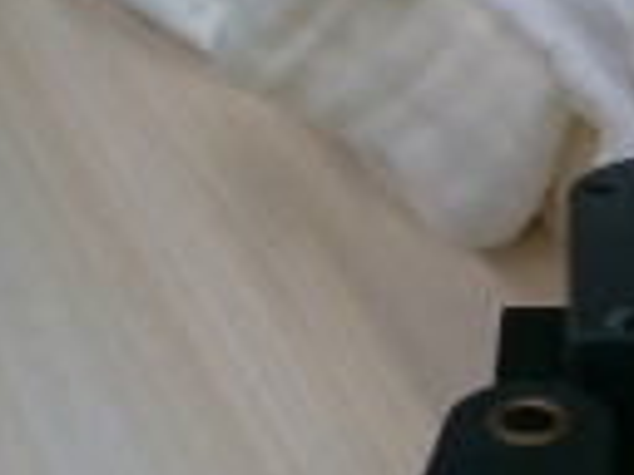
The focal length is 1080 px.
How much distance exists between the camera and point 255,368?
18.3 centimetres

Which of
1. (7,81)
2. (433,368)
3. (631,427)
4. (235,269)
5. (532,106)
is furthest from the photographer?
(7,81)

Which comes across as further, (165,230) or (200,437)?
(165,230)

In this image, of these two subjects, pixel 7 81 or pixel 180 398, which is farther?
pixel 7 81

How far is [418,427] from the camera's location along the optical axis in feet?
0.554

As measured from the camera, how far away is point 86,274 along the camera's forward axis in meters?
0.203

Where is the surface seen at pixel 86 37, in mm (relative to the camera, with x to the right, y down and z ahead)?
(-46, -42, 235)

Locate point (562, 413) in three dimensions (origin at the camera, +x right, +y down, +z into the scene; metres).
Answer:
(0.016, 0.012, 0.071)

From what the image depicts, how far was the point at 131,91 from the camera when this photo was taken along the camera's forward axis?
22.3 cm

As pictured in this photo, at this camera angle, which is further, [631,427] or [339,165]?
[339,165]

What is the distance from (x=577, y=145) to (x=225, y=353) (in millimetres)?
69

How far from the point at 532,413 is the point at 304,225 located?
12.4cm

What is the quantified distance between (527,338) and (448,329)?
90 millimetres

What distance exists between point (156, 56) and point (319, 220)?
5.7 cm

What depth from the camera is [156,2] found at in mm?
225

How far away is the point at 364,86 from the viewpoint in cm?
16.8

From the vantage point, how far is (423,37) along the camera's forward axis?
160mm

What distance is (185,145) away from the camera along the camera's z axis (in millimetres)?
212

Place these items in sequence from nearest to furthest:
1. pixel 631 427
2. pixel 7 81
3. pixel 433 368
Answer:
pixel 631 427, pixel 433 368, pixel 7 81

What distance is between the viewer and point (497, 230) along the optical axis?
17.3 centimetres

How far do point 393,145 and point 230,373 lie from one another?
0.152ft

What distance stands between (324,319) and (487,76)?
5.3 centimetres

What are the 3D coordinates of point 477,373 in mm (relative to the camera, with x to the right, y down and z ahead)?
(26, 22, 170)
